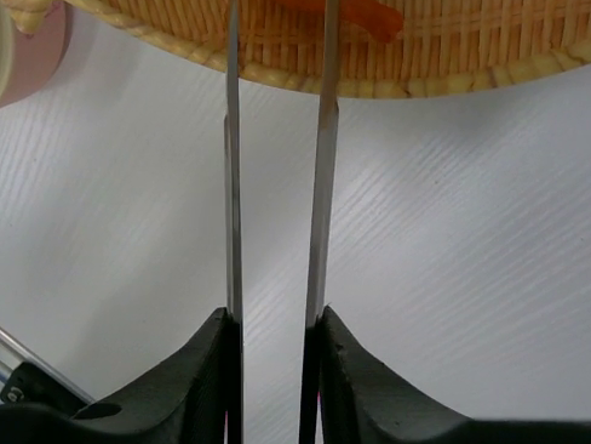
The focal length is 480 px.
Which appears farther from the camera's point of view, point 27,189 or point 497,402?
point 27,189

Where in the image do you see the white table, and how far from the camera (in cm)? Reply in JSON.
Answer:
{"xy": [504, 260], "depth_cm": 22.6}

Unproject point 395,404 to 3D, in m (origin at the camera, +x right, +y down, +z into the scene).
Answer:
(0.016, 0.029, 0.074)

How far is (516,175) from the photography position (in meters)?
0.206

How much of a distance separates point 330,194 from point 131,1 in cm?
11.9

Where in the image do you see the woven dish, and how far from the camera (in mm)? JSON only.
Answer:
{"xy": [480, 28], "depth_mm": 173}

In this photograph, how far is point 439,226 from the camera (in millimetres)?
227

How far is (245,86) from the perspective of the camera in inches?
8.78

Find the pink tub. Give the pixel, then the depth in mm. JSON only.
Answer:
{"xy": [33, 57], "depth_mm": 215}

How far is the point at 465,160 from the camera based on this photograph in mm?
210

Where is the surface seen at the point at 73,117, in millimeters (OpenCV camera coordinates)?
(-122, -57, 259)

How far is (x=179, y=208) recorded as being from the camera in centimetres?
26.8

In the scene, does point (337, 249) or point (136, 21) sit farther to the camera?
point (337, 249)

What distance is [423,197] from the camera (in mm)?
223

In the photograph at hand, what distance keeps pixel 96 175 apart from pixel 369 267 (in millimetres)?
165

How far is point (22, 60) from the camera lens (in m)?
0.209

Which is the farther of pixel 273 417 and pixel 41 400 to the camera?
pixel 41 400

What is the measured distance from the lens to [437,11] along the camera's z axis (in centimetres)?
17.9

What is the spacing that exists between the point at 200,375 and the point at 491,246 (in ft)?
0.579

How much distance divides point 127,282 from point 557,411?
0.270m
